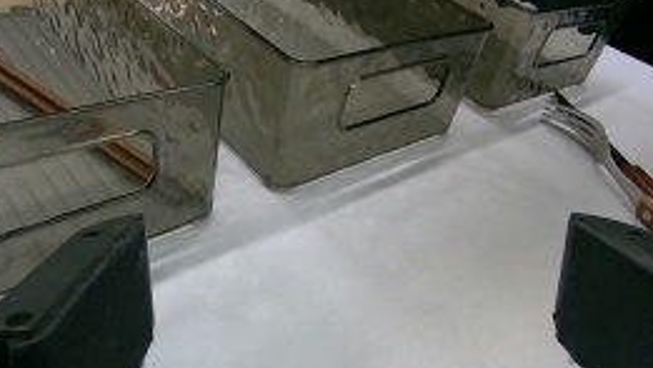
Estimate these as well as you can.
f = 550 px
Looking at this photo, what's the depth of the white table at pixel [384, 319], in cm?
23.7

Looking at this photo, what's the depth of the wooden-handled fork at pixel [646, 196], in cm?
33.2

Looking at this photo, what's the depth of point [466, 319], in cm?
24.6

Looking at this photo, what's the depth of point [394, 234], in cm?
28.3

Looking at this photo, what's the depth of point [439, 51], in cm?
30.4

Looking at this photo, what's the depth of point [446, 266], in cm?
27.2

